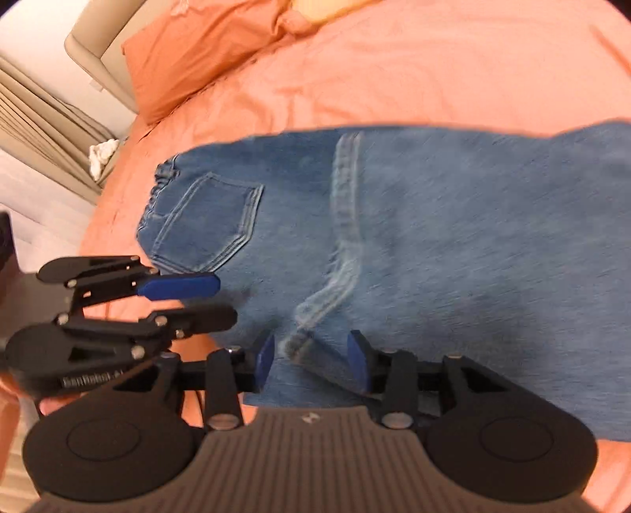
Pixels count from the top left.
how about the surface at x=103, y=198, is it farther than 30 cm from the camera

yes

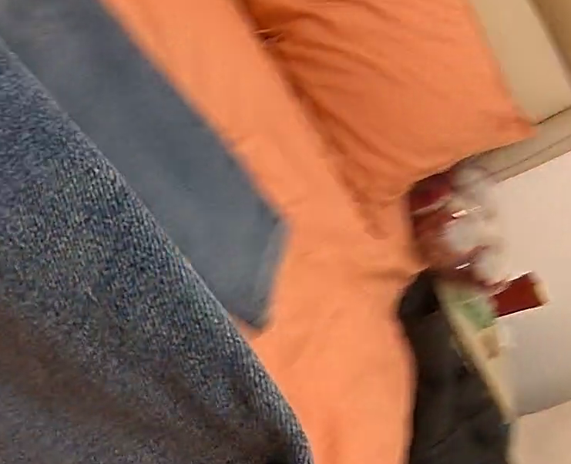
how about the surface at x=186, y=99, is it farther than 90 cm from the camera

no

